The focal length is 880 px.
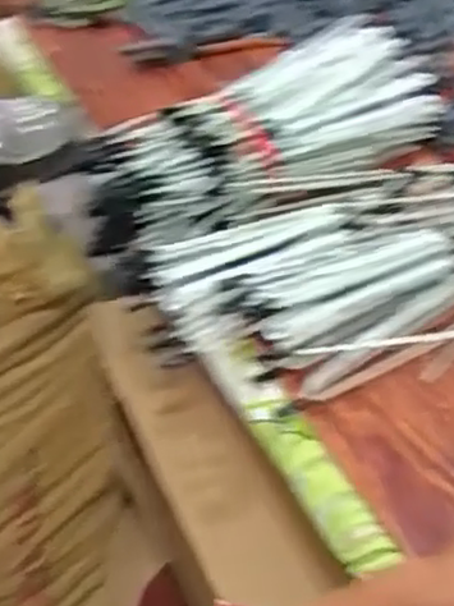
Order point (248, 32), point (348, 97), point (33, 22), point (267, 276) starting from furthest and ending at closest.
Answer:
point (33, 22)
point (248, 32)
point (348, 97)
point (267, 276)

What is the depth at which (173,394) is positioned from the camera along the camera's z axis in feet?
2.57

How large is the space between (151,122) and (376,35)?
0.734ft

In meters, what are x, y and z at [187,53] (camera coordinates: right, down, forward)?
(-0.047, -0.296, 1.021)

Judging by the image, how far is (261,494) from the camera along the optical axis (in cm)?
71.8

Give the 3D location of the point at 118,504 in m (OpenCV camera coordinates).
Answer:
(-0.146, 0.274, 1.264)

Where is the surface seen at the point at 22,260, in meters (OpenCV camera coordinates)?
(-0.188, -0.042, 0.839)

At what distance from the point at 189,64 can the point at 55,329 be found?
331mm

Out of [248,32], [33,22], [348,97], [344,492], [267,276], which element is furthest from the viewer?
[33,22]

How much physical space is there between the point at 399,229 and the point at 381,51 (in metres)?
0.19

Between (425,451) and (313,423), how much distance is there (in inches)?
3.33

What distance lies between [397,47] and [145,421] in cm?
39.4

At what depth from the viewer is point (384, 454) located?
57.1cm

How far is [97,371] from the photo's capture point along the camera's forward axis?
42.77 inches

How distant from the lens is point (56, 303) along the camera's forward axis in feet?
3.10

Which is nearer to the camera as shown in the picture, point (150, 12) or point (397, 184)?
point (397, 184)

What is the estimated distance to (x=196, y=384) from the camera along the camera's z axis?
78.7 centimetres

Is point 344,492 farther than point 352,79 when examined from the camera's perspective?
No

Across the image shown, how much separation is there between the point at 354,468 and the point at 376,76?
1.145 feet

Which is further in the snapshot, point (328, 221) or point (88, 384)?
point (88, 384)

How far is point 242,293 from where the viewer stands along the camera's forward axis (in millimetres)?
638

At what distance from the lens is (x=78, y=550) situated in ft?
4.13

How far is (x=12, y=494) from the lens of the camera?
43.42 inches
